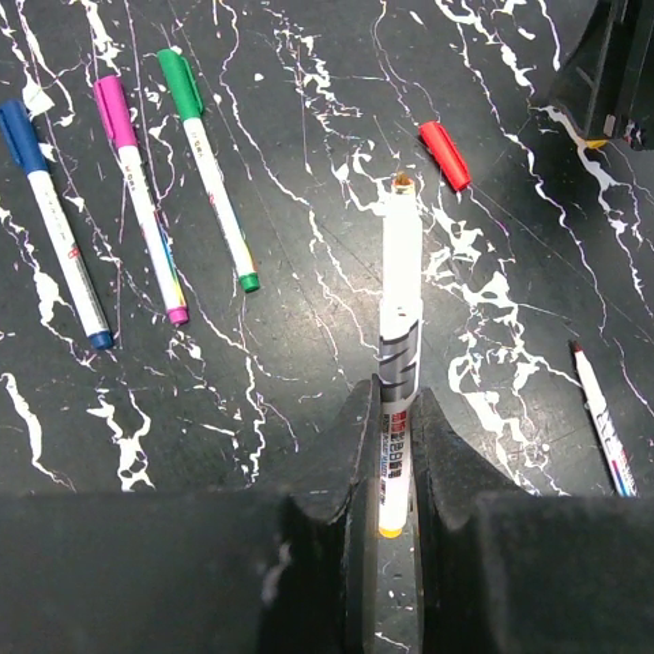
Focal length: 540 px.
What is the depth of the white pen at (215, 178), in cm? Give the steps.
True size ≈ 14.1 cm
Endpoints: (169, 49), (255, 289)
Apparent size = √((255 − 169)² + (289 − 49)²) = 255 px
Depth = focal length × true size / apparent size = 540 × 14.1 / 255 = 29.9 cm
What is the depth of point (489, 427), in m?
0.308
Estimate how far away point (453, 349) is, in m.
0.309
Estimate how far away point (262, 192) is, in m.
0.303
